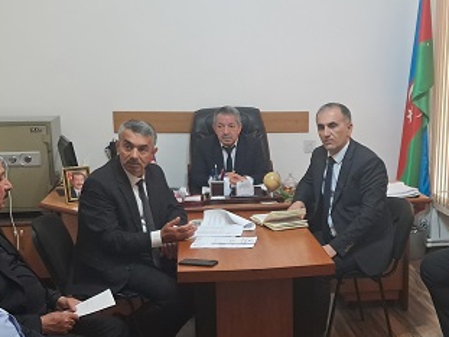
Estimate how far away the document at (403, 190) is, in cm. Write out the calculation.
Opposite edges: (386, 191), (420, 192)
True size ≈ 20.7 cm
Apparent size = sqrt((420 - 386)^2 + (192 - 191)^2) = 34 px
Focal length ≈ 720 px
Distance from the camera = focal length * true size / apparent size = 720 * 20.7 / 34 = 438.4 cm
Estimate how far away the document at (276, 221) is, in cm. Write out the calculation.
Opposite edges: (251, 219), (305, 215)
True size ≈ 27.8 cm
Apparent size = sqrt((305 - 251)^2 + (219 - 215)^2) = 54 px
Distance from the camera = focal length * true size / apparent size = 720 * 27.8 / 54 = 370.7 cm
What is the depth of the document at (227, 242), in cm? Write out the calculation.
Opposite edges: (191, 242), (256, 242)
True size ≈ 30.8 cm
Apparent size = 256 - 191 = 65 px
Distance from the camera = focal length * true size / apparent size = 720 * 30.8 / 65 = 341.2 cm
